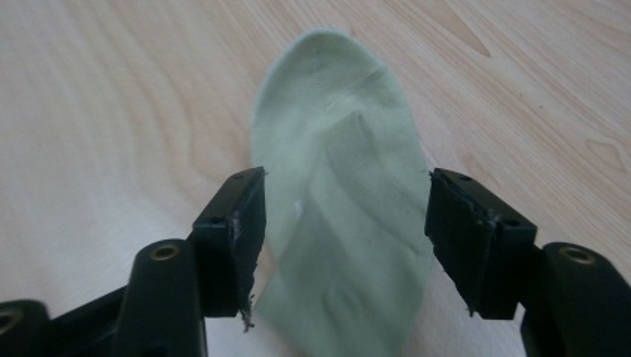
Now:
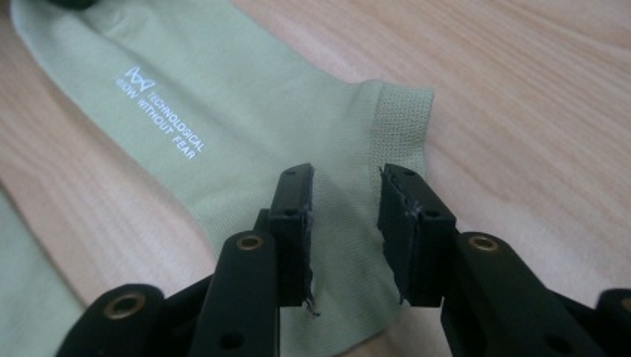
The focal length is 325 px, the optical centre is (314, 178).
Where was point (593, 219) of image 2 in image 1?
out of view
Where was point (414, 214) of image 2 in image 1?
on the gripper
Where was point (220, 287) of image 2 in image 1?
on the gripper
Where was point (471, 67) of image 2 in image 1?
out of view
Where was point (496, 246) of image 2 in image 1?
on the gripper
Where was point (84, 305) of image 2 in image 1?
out of view
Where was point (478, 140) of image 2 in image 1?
out of view
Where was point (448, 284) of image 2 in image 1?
on the gripper
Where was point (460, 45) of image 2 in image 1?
out of view
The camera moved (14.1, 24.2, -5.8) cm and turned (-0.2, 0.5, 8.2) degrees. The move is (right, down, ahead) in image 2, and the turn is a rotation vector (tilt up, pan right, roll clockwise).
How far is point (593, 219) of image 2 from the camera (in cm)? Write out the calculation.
Same point in image 1: out of view, so can't triangulate
Depth by eye ≈ 11.2 cm
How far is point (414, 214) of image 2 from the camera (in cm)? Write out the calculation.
Same point in image 1: it moves with the camera, so can't triangulate
Depth by eye ≈ 7.2 cm
